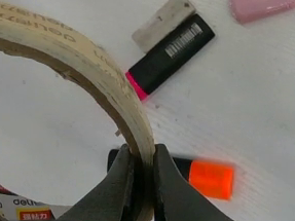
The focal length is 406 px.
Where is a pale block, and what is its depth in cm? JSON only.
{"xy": [164, 19], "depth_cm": 32.7}
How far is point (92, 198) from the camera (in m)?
0.095
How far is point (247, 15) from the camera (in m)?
0.304
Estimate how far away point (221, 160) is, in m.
0.323
